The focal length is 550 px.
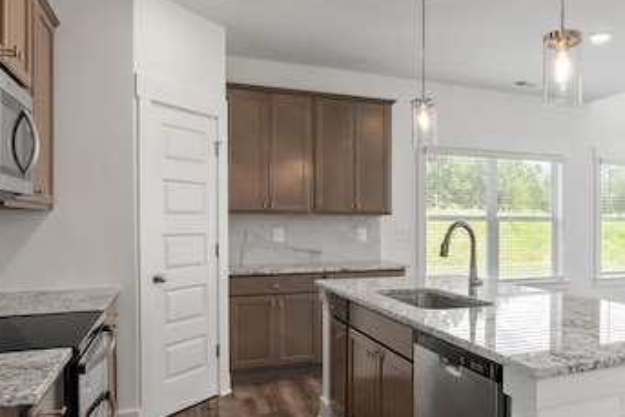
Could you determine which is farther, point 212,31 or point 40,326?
point 212,31

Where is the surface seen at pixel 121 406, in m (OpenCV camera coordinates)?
(-1.11, 1.19, 3.50)

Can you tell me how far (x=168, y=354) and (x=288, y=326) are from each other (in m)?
1.08

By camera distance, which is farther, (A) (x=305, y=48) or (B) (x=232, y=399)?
(A) (x=305, y=48)

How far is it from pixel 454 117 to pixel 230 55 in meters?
2.34

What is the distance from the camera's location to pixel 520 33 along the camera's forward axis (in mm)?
4152

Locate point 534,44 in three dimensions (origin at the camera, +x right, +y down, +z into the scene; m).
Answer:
(1.84, -1.36, 4.37)

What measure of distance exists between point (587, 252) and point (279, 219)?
377 centimetres

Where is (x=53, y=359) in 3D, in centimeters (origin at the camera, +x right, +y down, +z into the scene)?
(-69, 42, 165)

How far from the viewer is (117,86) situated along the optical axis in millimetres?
3563

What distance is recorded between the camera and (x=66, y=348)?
1793 millimetres

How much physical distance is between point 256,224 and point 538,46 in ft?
9.45

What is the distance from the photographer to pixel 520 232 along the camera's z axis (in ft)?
19.7

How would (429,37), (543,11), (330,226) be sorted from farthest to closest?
1. (330,226)
2. (429,37)
3. (543,11)

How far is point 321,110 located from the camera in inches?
194

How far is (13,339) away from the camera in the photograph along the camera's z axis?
1.99m

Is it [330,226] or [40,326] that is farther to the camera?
[330,226]

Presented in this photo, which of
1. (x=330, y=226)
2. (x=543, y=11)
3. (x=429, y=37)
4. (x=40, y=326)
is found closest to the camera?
(x=40, y=326)

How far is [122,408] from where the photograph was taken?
3.50 m

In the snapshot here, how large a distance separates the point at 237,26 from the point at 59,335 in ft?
9.71

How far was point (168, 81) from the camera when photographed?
3.85 m

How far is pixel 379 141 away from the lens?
511cm

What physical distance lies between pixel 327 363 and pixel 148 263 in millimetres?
1265
